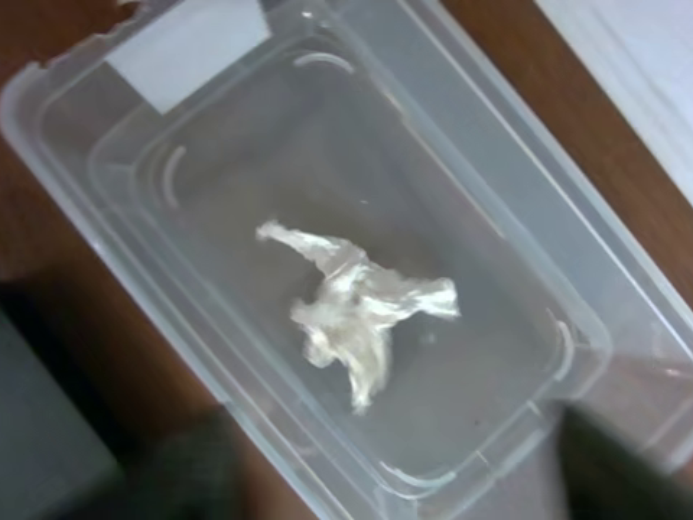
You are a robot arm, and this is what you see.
Q1. Is the white label left or right of the robot hand?
A1. left

Q2. What is the depth gap between the gripper fingertips and the white label, along the approach direction only? (in metres) No need to be exact.
A2. 0.20 metres

